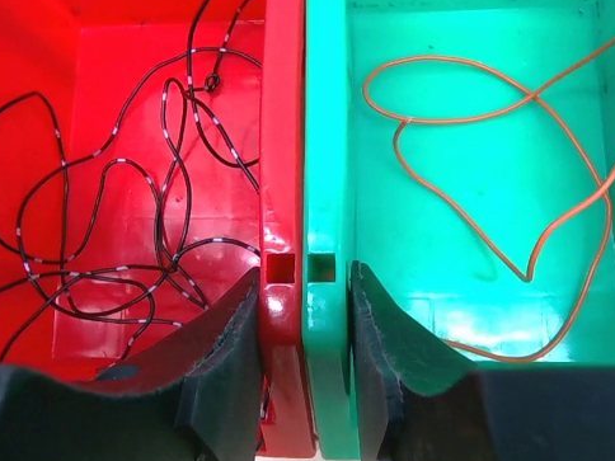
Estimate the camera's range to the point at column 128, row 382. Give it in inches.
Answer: Approx. 2.7 in
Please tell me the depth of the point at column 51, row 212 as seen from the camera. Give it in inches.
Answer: Approx. 7.8 in
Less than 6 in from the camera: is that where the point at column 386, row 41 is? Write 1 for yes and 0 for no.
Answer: 0
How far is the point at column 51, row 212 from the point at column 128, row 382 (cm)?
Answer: Approx. 15.4 cm
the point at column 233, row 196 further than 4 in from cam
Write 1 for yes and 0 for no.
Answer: 1
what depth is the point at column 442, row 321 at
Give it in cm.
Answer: Approx. 18.7 cm
